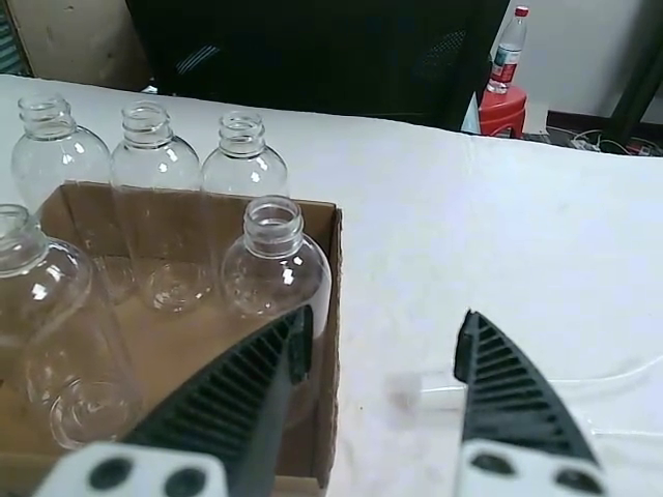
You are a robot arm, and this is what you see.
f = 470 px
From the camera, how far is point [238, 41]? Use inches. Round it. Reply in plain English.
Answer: Looking through the camera, point [238, 41] is about 22 in away.
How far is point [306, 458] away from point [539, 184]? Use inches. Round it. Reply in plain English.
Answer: Measured in 3D, the distance from point [306, 458] to point [539, 184] is 12 in.
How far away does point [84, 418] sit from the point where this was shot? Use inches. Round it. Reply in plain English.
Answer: Point [84, 418] appears at a camera distance of 8 in.
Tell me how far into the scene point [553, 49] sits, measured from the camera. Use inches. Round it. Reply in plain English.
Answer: The camera is separated from point [553, 49] by 74 in.
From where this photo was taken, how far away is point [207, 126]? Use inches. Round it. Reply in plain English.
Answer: The camera's distance to point [207, 126] comes out to 16 in.
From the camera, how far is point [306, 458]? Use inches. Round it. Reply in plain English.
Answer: The camera depth at point [306, 458] is 8 in.
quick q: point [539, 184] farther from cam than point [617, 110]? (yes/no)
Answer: no
